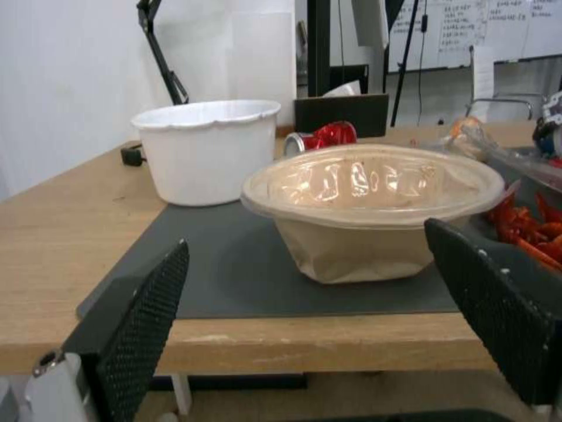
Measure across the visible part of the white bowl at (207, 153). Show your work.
Physical size ≈ 18.2 cm
Opposite edges: (146, 157), (273, 149)
Apparent size = √((273 − 146)² + (157 − 149)²) = 127 px
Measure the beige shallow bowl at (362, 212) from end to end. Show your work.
Physical size ≈ 15.2 cm
Opposite edges: (273, 218), (494, 204)
Apparent size = √((494 − 273)² + (218 − 204)²) = 221 px
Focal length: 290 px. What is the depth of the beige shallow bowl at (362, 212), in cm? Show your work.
Depth = focal length × physical size / apparent size = 290 × 15.2 / 221 = 19.9 cm
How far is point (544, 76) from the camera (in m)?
2.53
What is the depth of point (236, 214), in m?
0.38
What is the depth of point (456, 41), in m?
2.34
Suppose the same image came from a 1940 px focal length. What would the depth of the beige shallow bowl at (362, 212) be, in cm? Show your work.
Depth = focal length × physical size / apparent size = 1940 × 15.2 / 221 = 133.4 cm
